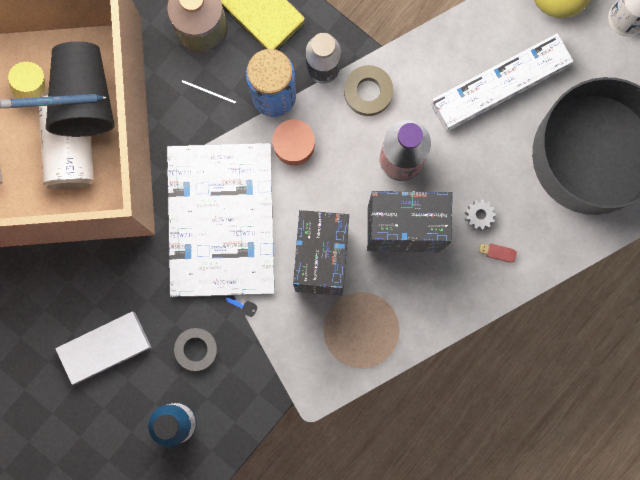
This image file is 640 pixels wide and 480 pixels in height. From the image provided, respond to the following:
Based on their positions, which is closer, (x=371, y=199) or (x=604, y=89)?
(x=371, y=199)

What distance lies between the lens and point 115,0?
1579 millimetres

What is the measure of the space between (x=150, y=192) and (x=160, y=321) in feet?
0.567

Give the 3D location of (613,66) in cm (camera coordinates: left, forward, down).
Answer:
(-39.9, 179.4, -23.6)

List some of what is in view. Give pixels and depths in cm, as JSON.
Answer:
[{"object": "box", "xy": [409, 221], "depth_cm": 162.1}, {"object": "pen", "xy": [49, 101], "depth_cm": 161.2}]

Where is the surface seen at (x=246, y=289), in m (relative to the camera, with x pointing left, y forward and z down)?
(0.098, 1.751, 0.066)

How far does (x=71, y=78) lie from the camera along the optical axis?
165.5 centimetres

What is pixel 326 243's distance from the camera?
5.288 feet

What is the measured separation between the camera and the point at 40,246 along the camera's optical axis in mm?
1772

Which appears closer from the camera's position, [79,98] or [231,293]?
[79,98]

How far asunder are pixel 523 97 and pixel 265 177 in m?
0.367

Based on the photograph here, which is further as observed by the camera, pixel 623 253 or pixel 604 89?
pixel 623 253

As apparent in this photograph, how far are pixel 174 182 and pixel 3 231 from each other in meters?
0.257

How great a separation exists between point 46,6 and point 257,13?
0.916ft

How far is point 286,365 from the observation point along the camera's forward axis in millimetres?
1755

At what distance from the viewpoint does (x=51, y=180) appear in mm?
1715

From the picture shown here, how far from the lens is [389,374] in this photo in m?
1.754

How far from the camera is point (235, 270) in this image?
69.04 inches
